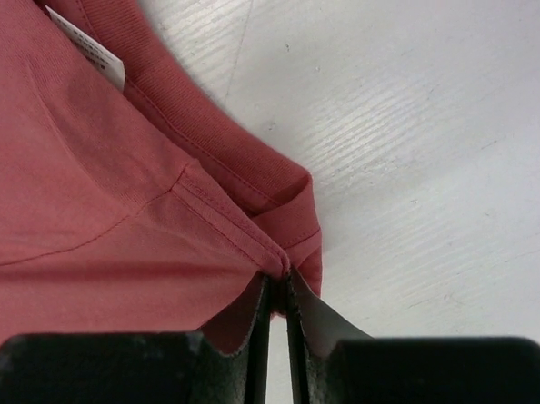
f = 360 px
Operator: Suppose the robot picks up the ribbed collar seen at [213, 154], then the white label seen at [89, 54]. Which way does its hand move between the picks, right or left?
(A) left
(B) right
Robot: A
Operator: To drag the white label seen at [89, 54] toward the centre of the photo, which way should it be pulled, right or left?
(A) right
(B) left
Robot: A
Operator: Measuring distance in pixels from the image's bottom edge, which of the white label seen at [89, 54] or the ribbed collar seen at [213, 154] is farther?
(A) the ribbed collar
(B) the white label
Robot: B
